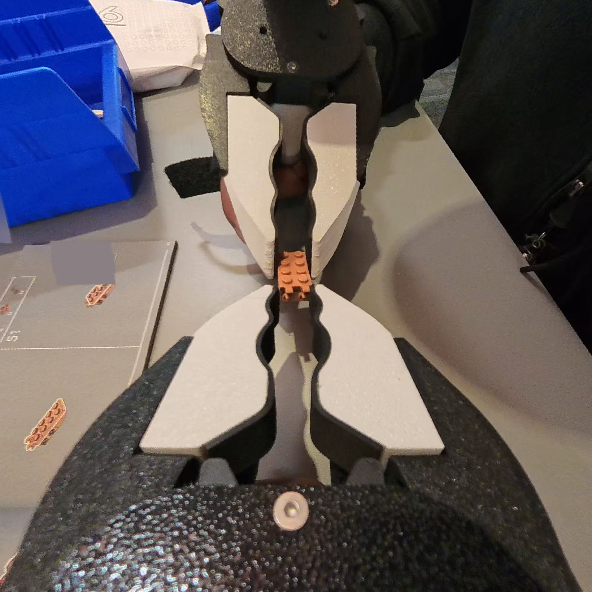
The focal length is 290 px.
Question: How far off is the point at [410, 242] from whoever took this picture in millimeters? Reply in plain English.
Answer: The camera sees the point at [410, 242] at a depth of 232 mm.

Question: how far is the point at [410, 242] from the point at [2, 1] in real life
Give it in millimeters. Reply in plain English.
Answer: Measured point to point, the point at [2, 1] and the point at [410, 242] are 433 mm apart.

Question: Could you estimate how far the point at [82, 314] is from the camera in millimeters? Reply in plain English.
Answer: The point at [82, 314] sits 206 mm from the camera.

